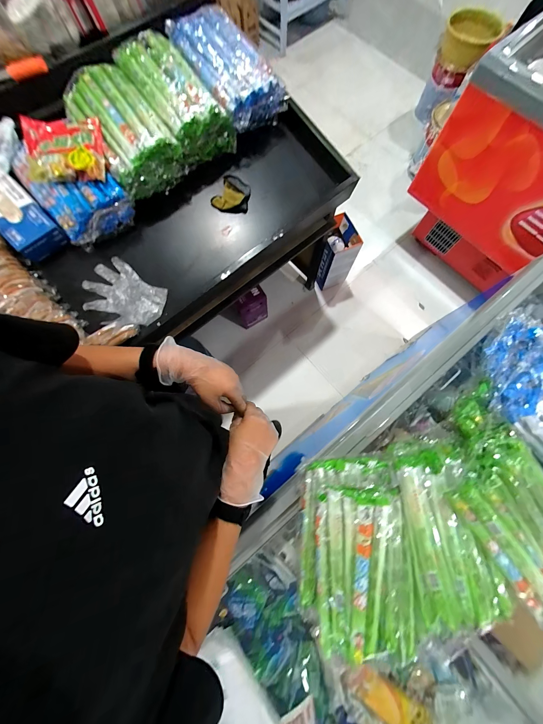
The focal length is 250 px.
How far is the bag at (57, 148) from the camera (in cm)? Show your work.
Edges: (24, 147), (105, 147)
True span ≈ 21.9 cm
Apparent span = 105 − 24 = 81 px
Depth = focal length × true span ÷ apparent span = 250 × 21.9 ÷ 81 = 67.6 cm
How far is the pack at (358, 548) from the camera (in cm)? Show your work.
Edges: (349, 457), (359, 662)
True span ≈ 41.2 cm
Apparent span = √((359 − 349)² + (662 − 457)²) = 205 px
Depth = focal length × true span ÷ apparent span = 250 × 41.2 ÷ 205 = 50.2 cm
